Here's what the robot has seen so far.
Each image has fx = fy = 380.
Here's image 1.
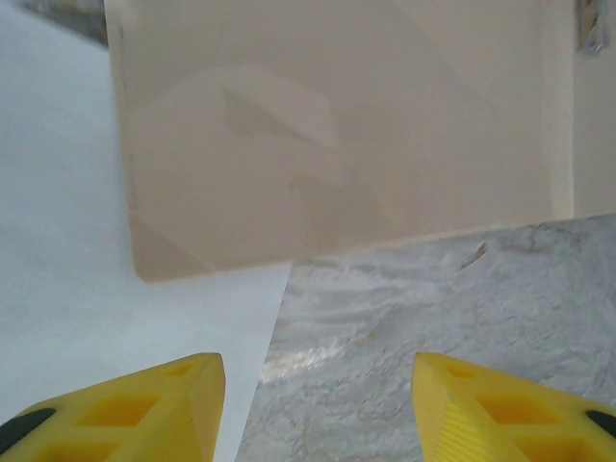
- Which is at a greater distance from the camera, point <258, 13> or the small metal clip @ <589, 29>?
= small metal clip @ <589, 29>
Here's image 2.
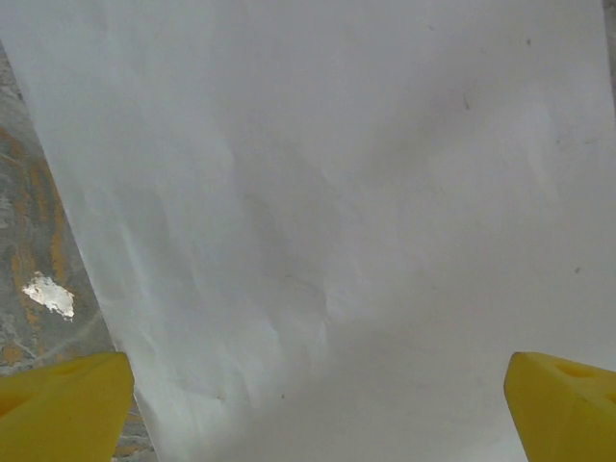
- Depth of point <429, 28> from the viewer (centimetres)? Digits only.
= 13.3
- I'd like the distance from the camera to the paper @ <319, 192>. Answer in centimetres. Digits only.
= 12.9
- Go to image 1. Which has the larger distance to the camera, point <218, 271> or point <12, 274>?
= point <218, 271>
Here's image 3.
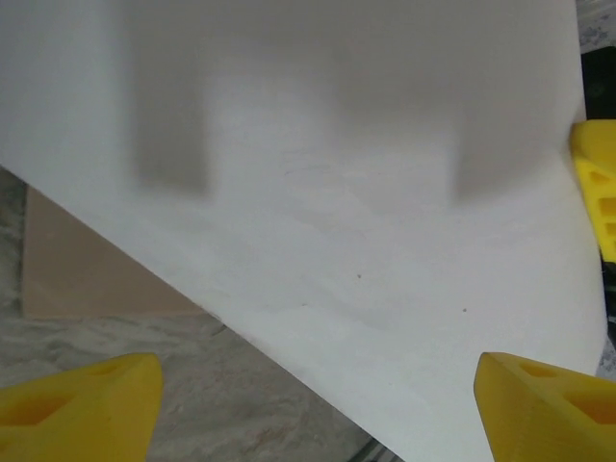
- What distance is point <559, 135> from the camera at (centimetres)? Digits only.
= 13.8
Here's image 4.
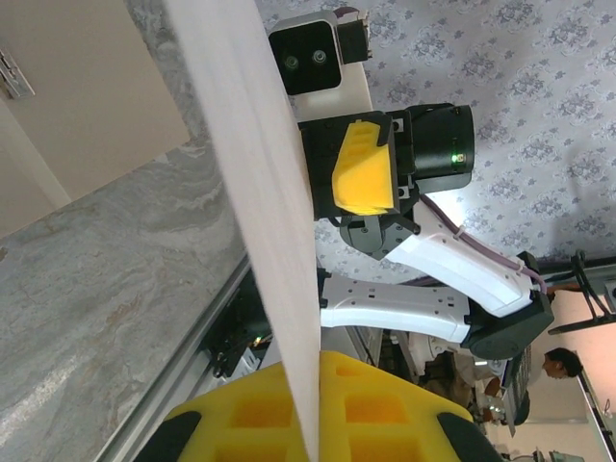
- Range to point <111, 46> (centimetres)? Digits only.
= 47.4
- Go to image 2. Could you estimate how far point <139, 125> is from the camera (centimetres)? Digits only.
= 11.1
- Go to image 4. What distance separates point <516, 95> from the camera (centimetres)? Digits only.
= 62.9
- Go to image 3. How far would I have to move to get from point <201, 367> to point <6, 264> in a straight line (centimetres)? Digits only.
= 17.0
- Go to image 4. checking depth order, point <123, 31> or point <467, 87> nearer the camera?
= point <123, 31>
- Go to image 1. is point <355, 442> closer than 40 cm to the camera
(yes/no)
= Yes.
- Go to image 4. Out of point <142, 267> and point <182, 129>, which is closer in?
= point <142, 267>
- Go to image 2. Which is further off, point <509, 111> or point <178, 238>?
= point <509, 111>
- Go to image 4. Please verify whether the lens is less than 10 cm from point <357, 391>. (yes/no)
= Yes.
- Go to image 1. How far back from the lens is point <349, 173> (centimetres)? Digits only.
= 16.7
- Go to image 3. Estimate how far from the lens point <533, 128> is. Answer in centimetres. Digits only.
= 13.6
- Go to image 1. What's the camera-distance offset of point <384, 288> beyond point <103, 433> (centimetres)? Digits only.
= 12.2
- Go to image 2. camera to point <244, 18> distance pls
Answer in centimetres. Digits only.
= 11.6
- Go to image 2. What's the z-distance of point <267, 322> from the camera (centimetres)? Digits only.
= 12.9
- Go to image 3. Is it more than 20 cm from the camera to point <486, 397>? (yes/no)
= No.
